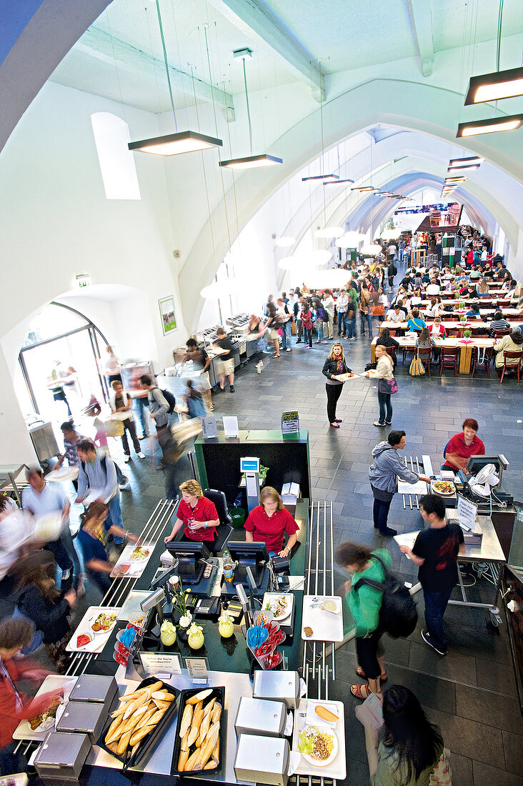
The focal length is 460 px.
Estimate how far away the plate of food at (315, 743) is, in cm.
280.7
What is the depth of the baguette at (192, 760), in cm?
270.7
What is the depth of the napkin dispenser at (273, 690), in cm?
296.1
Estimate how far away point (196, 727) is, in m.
2.863
